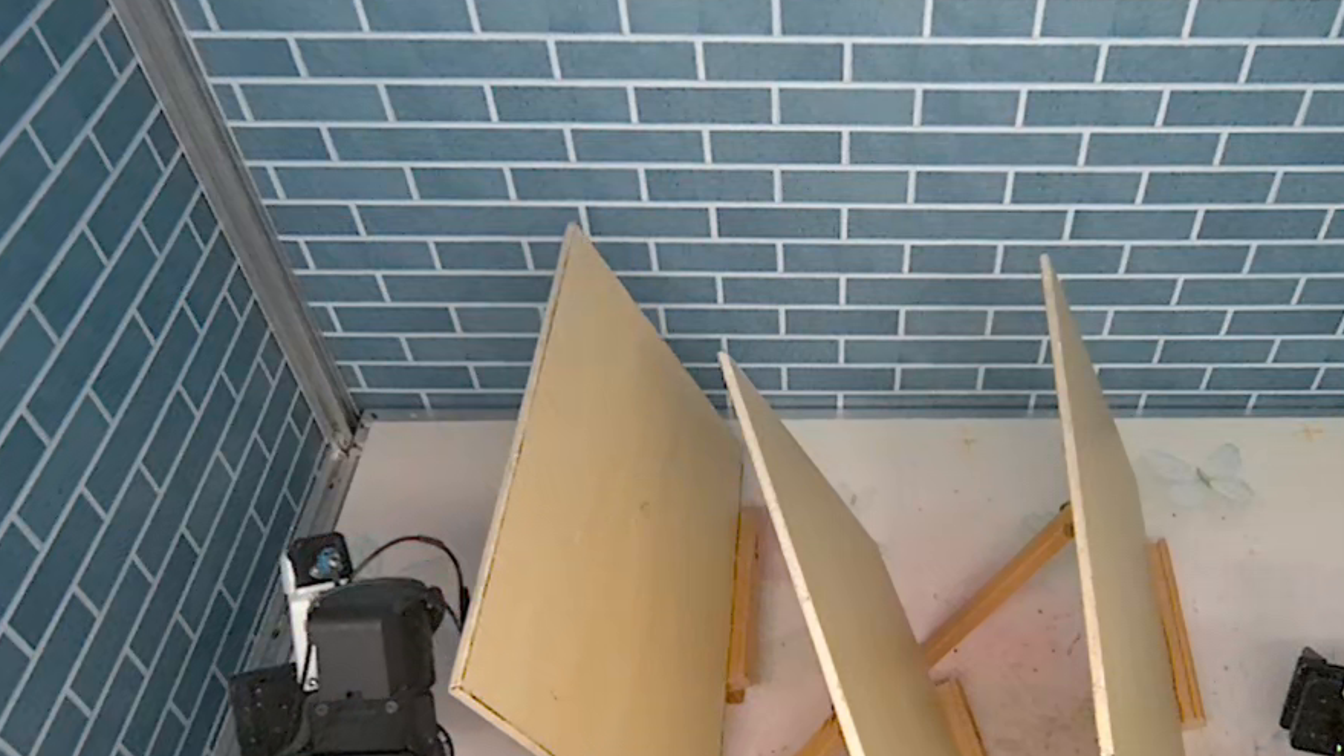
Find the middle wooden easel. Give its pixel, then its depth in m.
(737, 677), 0.966 m
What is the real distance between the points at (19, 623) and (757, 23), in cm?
70.8
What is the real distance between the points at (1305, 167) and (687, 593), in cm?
68.4
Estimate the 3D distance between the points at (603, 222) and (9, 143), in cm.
46.0
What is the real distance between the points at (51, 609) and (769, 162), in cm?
67.7
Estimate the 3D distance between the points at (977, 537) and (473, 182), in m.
0.595
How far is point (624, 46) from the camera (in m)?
0.948
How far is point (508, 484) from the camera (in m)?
0.747
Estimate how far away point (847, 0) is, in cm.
91.8
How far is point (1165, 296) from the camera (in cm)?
115.1
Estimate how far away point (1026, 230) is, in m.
1.082
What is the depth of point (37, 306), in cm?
79.4
